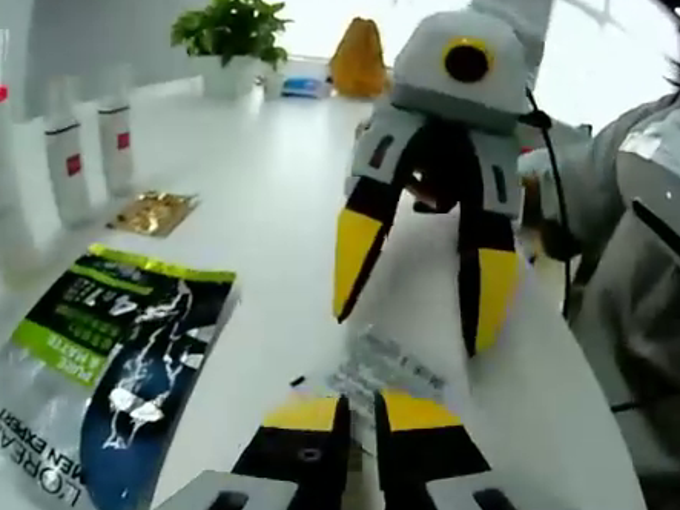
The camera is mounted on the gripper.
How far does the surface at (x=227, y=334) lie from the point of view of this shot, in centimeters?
15.4 cm
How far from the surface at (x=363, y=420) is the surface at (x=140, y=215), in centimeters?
22.6 cm
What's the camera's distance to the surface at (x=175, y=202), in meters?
0.255 m
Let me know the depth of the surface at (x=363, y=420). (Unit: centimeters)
12.4 cm
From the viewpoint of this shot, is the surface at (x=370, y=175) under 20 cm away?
yep
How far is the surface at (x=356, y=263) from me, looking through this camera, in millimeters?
137 mm
